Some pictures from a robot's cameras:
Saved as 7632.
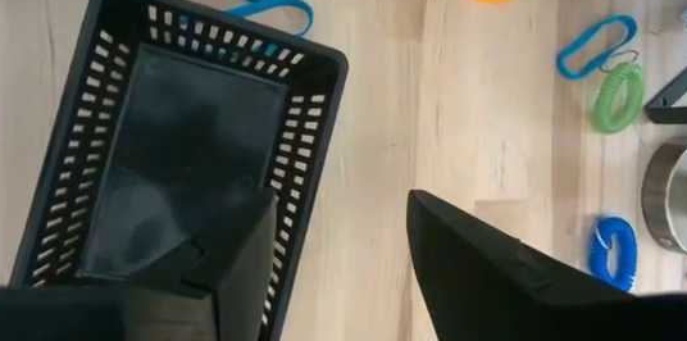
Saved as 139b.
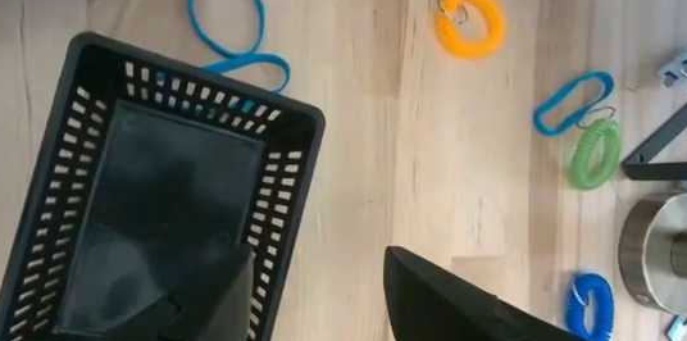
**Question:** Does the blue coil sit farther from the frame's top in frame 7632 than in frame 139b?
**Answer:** no

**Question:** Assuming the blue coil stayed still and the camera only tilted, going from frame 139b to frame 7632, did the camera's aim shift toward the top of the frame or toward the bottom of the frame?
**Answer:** toward the bottom of the frame

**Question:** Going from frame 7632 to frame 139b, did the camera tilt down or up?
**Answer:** up

